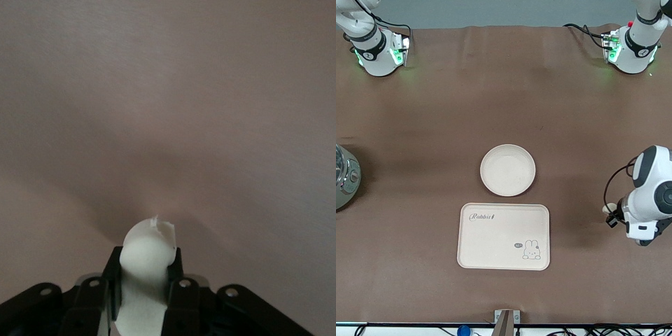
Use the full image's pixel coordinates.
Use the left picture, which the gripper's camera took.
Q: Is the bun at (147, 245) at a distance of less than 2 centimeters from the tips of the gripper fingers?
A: No
